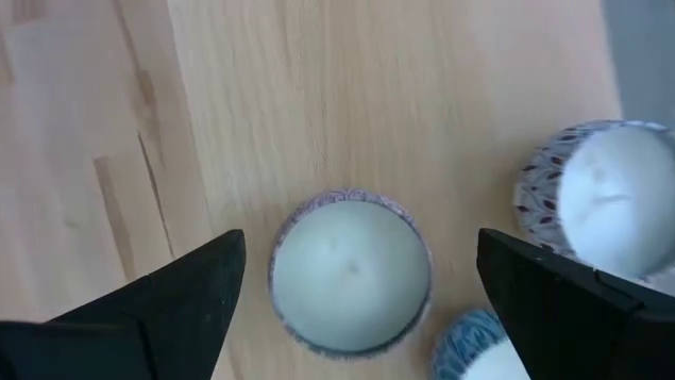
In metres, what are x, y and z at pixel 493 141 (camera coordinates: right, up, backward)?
(0.072, 0.023, -0.159)

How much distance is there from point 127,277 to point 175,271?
0.903 feet

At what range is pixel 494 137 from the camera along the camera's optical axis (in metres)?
0.159

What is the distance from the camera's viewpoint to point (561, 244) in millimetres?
124

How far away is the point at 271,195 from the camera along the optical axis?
0.157 meters

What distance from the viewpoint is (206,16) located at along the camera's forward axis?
0.156m

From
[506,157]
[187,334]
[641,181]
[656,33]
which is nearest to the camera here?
[187,334]

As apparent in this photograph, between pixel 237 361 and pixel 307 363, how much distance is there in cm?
3.3

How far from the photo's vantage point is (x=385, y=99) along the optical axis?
158mm

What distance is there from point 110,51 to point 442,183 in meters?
0.306

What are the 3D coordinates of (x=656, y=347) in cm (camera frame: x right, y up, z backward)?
(5.0, -2.5, -5.4)

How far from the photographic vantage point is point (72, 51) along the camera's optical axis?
297mm

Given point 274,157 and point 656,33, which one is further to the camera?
point 656,33

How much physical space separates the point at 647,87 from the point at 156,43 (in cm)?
41.7

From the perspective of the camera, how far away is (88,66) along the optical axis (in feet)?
0.976

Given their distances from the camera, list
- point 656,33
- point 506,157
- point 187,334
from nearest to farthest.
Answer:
point 187,334, point 506,157, point 656,33

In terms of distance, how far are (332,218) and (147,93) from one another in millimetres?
253

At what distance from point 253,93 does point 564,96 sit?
0.146 m

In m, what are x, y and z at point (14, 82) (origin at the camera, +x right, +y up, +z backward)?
(-0.278, 0.092, -0.295)

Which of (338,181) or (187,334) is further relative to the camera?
(338,181)

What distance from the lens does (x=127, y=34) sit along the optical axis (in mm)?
299

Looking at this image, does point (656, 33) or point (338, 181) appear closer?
point (338, 181)

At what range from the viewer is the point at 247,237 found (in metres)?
0.156
